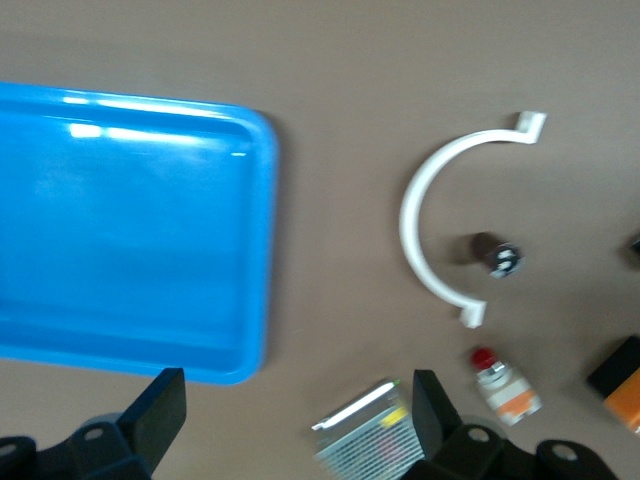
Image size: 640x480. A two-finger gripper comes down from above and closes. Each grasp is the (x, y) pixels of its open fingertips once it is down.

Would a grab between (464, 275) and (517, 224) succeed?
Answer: Yes

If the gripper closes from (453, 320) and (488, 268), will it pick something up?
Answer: No

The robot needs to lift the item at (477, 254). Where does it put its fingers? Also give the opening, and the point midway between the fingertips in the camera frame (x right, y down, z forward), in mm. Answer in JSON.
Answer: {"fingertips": [[473, 273], [508, 228]], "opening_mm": 51, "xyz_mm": [153, 6, 353]}

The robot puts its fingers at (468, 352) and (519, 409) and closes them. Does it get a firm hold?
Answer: Yes

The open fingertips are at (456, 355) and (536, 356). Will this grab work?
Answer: No

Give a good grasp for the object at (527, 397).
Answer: [[471, 393], [525, 363]]

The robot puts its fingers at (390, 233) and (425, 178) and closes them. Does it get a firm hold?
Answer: No

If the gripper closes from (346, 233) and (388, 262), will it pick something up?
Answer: No

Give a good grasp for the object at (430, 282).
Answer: [[389, 203], [425, 210]]

